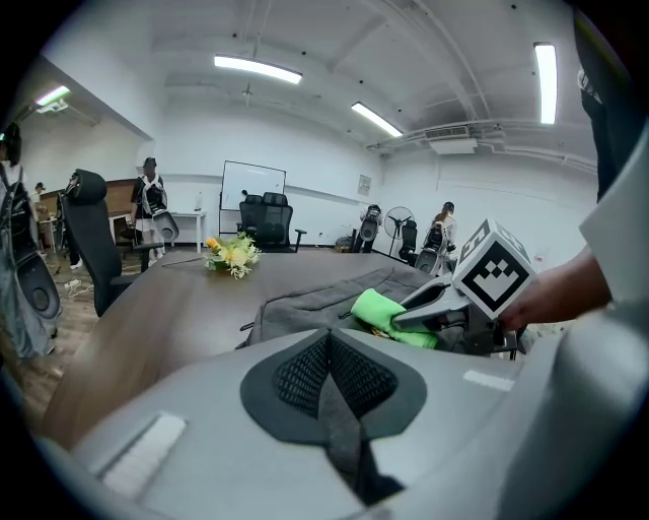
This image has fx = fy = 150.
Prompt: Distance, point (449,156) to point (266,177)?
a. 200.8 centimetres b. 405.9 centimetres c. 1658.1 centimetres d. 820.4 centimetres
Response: b.

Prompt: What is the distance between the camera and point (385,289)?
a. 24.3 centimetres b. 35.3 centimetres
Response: b.

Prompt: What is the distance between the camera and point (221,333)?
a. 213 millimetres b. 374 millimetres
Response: a.

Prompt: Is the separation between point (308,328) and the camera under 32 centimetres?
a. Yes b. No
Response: a.

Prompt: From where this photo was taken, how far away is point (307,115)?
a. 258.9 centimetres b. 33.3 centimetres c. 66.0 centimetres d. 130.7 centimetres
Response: a.

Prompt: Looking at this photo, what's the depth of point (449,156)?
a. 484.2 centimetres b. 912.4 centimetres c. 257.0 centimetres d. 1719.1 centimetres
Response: c.

